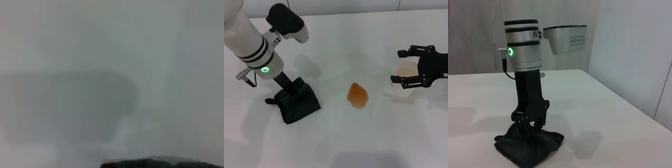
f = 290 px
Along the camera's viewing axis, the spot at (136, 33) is 0.225 metres out.
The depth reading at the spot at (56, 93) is 0.211 metres.
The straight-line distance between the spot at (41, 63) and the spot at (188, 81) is 0.109 metres.
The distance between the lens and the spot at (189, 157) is 0.207 metres.
